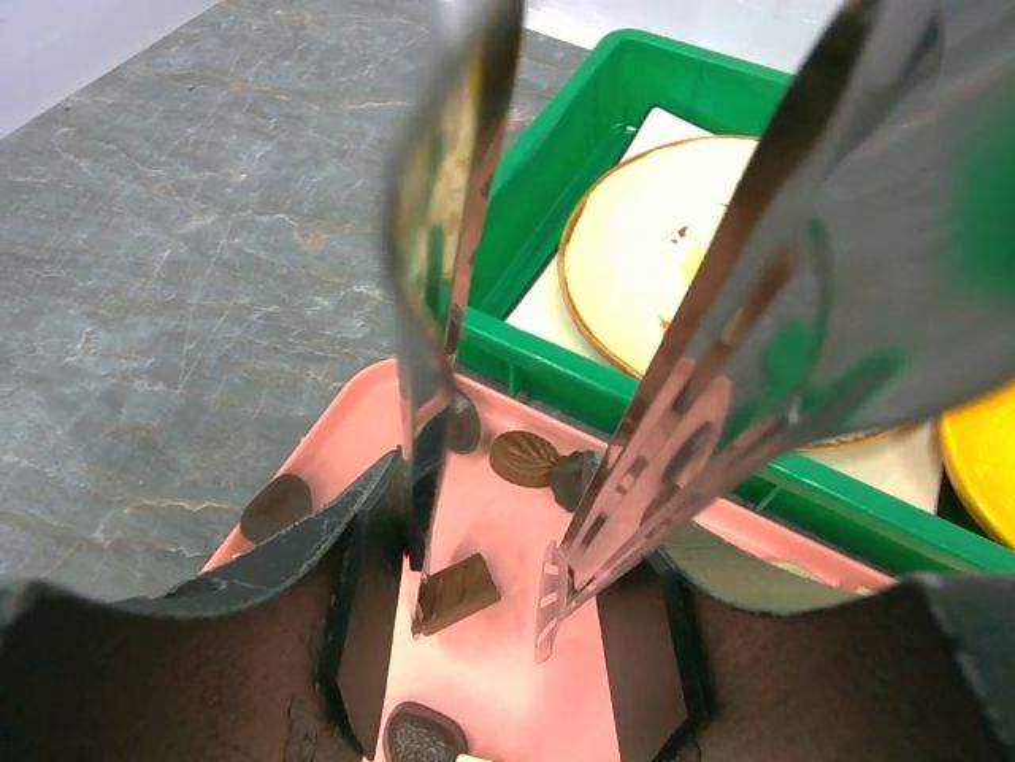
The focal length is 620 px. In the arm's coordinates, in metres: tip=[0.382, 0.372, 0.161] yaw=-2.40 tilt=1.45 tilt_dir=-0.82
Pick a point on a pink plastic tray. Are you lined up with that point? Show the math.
Pink plastic tray: at (478, 673)
Where the gripper would land if it went straight down: (505, 610)
Offset right in the image ≈ -0.011 m
Offset up in the image ≈ -0.024 m
Image right, in the arm's axes = (cos(yaw), sin(yaw)) = (cos(-2.40), sin(-2.40)) = (-0.737, -0.675)
Image up, in the arm's axes = (-sin(yaw), cos(yaw)) = (0.675, -0.737)
Move = offset right × image right + offset up × image up = -0.011 × (-0.737, -0.675) + (-0.024) × (0.675, -0.737) = (-0.008, 0.025) m
New position = tip + move = (0.382, 0.372) + (-0.008, 0.025) = (0.374, 0.397) m
Distance to move = √((-0.008)² + 0.025²) = 0.026 m
Lined up (within 0.02 m)? 0.026 ≥ 0.02, so no
